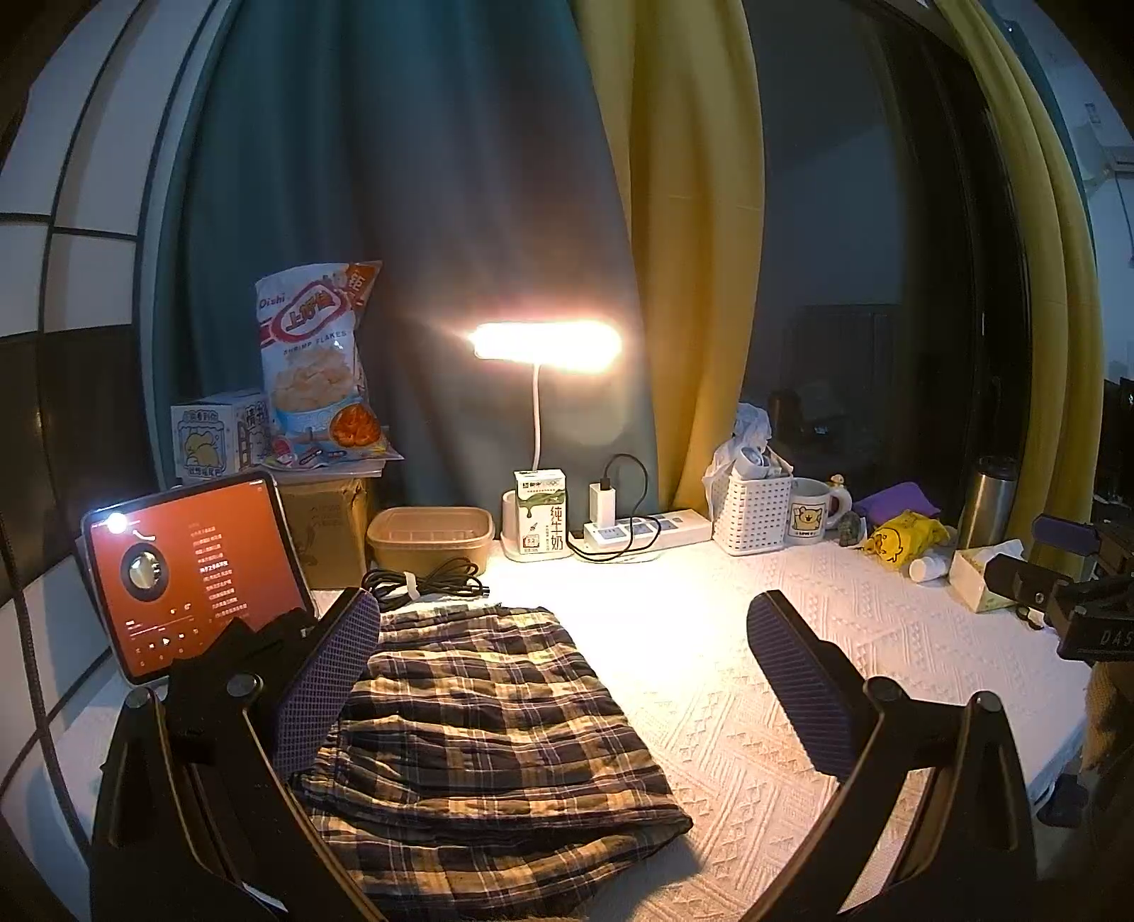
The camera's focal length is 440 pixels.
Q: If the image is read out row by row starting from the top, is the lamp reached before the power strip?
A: yes
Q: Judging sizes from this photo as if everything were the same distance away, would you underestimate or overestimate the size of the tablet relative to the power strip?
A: overestimate
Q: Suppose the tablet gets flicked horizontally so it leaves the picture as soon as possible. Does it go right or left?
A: left
